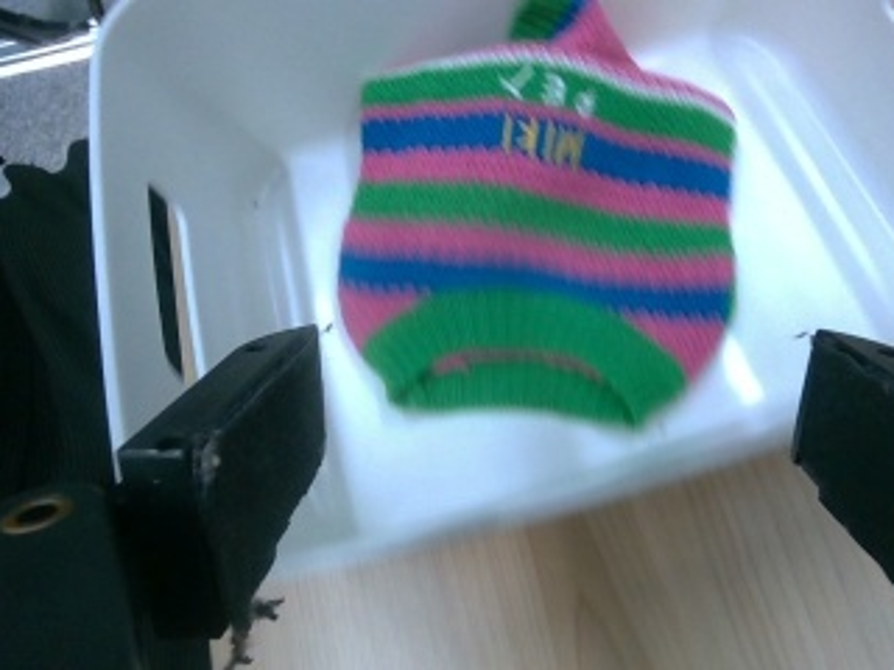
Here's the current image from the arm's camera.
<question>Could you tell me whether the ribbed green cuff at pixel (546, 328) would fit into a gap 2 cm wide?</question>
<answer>No.</answer>
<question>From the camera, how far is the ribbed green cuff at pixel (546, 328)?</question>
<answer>23.6 cm.</answer>
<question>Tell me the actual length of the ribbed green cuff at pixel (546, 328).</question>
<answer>11.8 cm.</answer>
